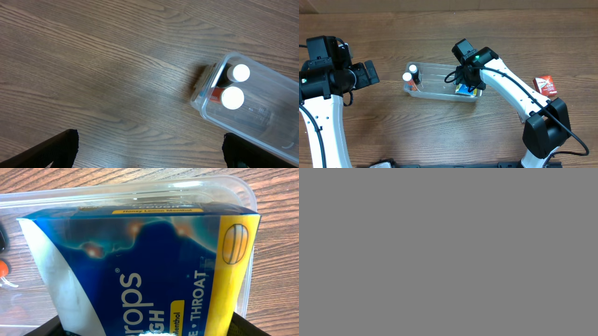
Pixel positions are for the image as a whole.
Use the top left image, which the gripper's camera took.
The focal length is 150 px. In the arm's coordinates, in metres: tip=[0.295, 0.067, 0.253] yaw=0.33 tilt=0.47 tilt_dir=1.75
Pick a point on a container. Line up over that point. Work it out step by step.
Container: pixel (266, 118)
Going straight down, the gripper lands at: (141, 99)
Error right in the image ≈ 0.313 m
Error up in the image ≈ -0.047 m
Image right, in the arm's axes = (cos(yaw), sin(yaw)) = (cos(0.33), sin(0.33)) = (0.946, 0.324)
Image up, in the arm's axes = (-sin(yaw), cos(yaw)) = (-0.324, 0.946)
Move = error right · image right + error up · image up = 0.313 · (0.946, 0.324) + (-0.047) · (-0.324, 0.946) = (0.311, 0.057) m
New position = tip + move = (0.295, 0.067) + (0.311, 0.057) = (0.606, 0.124) m
Length of the move = √(0.311² + 0.057²) = 0.316 m
Lined up to begin with (within 0.02 m)? 0.316 ≥ 0.02, so no
